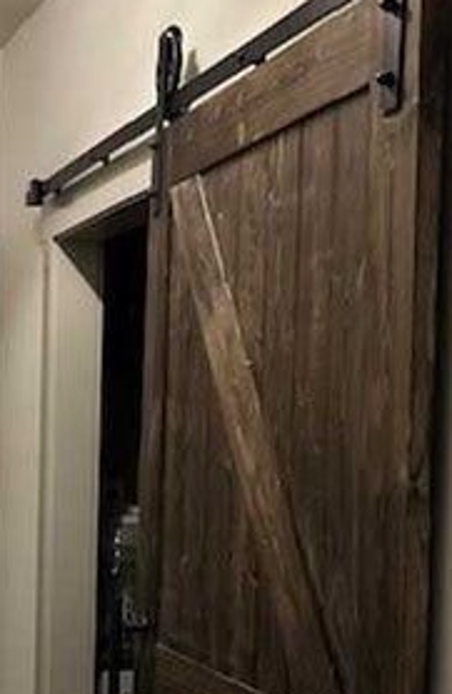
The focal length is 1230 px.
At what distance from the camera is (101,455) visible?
136 inches

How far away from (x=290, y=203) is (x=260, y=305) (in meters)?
0.18

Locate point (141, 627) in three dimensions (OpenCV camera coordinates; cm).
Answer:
(-16, 55, 235)

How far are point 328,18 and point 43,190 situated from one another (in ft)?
5.49

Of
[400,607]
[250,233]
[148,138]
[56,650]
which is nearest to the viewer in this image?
[400,607]

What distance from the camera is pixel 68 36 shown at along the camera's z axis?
3337 millimetres

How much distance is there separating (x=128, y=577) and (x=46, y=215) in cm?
105

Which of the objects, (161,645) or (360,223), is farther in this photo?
(161,645)

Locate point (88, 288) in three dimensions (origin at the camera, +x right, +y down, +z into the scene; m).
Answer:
(-0.38, -0.16, 3.38)

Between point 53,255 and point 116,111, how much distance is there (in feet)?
1.88

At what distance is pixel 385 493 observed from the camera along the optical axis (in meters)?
1.62

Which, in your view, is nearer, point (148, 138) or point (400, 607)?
point (400, 607)

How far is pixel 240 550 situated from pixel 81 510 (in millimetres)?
1406

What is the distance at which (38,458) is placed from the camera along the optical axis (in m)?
3.48

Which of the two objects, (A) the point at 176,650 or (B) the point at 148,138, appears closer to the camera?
(A) the point at 176,650

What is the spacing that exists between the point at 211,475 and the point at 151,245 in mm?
537

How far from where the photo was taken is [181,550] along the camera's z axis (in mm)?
2224

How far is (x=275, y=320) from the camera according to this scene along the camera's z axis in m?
1.95

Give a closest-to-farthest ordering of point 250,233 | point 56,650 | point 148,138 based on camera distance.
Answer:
point 250,233 → point 148,138 → point 56,650

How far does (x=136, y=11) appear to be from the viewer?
2.84 metres

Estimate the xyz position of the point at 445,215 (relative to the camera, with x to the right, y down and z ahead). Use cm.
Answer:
(28, -16, 163)

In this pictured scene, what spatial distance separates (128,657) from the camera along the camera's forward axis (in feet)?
11.0

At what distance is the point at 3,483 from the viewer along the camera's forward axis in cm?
389
